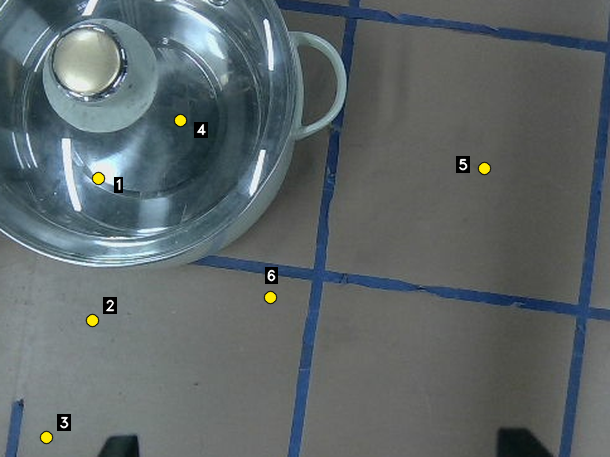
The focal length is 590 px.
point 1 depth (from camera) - 468 millimetres
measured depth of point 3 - 504 millimetres
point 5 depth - 534 millimetres
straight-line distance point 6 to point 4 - 172 millimetres
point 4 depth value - 477 millimetres
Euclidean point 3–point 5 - 457 millimetres
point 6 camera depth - 519 millimetres
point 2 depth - 510 millimetres
